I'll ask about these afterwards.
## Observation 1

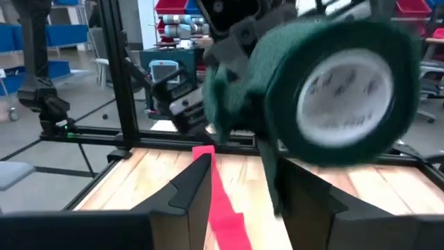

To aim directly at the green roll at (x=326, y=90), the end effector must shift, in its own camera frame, up.
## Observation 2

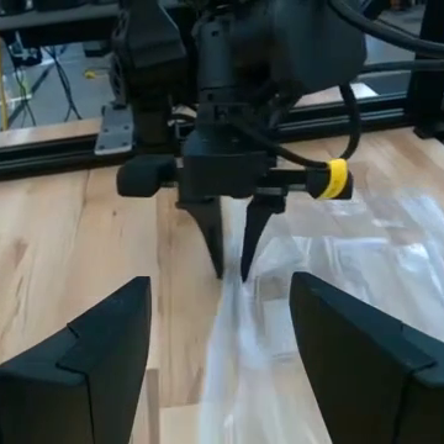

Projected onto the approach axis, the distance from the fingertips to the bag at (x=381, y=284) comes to 197 millimeters.
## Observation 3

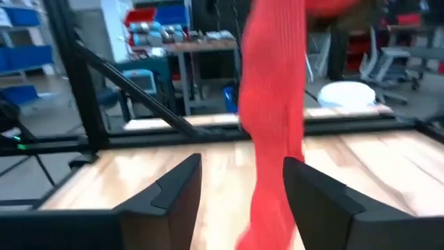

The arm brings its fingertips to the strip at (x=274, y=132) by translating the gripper 19 millimeters to the right, 6 millimeters up and 27 millimeters forward.
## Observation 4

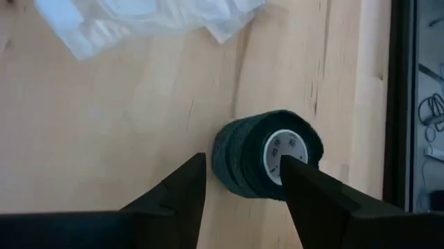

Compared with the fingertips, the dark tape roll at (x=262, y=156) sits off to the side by 10 millimeters to the right.
